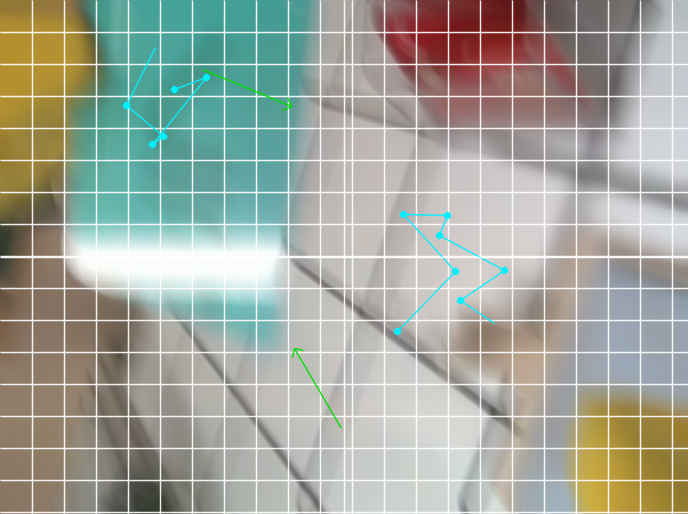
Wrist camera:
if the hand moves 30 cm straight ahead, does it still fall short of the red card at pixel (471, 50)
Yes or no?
no
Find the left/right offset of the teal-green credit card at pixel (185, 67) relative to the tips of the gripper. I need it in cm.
1.3 to the left
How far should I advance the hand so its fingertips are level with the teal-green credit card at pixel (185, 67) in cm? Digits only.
6.5
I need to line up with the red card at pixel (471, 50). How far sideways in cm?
9.0 to the right
